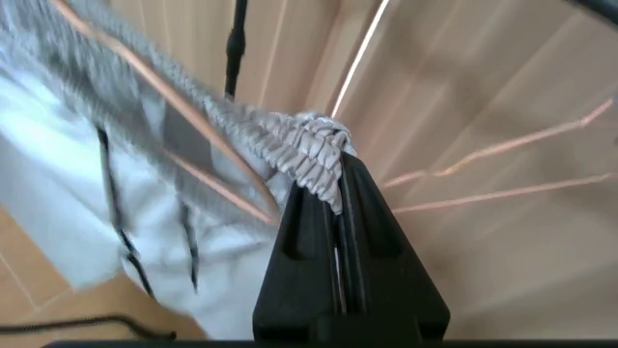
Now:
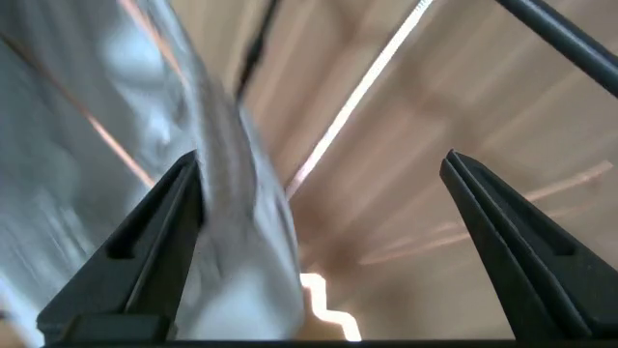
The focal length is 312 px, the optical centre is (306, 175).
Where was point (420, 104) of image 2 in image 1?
[418, 69]
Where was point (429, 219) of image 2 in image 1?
[447, 188]
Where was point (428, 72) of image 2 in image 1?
[420, 33]
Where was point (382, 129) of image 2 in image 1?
[384, 101]
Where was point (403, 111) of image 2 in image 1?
[401, 80]
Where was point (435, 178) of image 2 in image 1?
[446, 144]
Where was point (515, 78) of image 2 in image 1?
[515, 24]
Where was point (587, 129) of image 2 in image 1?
[606, 65]
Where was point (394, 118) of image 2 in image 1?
[394, 88]
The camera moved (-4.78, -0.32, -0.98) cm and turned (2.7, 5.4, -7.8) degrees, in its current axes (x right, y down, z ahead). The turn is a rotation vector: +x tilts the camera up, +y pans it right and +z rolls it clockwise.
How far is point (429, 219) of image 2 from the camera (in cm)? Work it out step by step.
In image 1: (447, 188)
Lens distortion: small
Without the rotation = (447, 188) rotated by (-2.7, -5.4, 7.8) degrees = (410, 218)
Parallax in x = 410 - 429 = -19 px
Pixels from centre = 410 - 306 = 104 px
Depth = (focal length × move right - pixels from centre × move ahead) / parallax = (312 × (-4.78) - 104 × (-0.98)) / (-19) = (-1491.36 - (-101.92)) / (-19) = -1389.44 / (-19) = 73.1 cm
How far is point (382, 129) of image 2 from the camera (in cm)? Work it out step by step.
In image 1: (384, 101)
Lens distortion: small
Without the rotation = (384, 101) rotated by (-2.7, -5.4, 7.8) degrees = (361, 127)
Parallax in x = 361 - 382 = -21 px
Pixels from centre = 361 - 306 = 55 px
Depth = (focal length × move right - pixels from centre × move ahead) / parallax = (312 × (-4.78) - 55 × (-0.98)) / (-21) = (-1491.36 - (-53.9)) / (-21) = -1437.46 / (-21) = 68.5 cm
